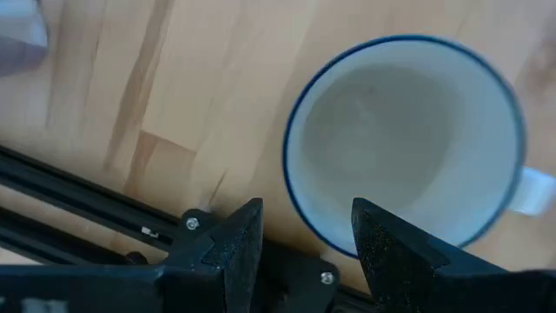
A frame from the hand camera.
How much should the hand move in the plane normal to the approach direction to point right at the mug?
About 7.8 centimetres right and 0.1 centimetres up.
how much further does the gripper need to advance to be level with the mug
9.8 centimetres ahead.
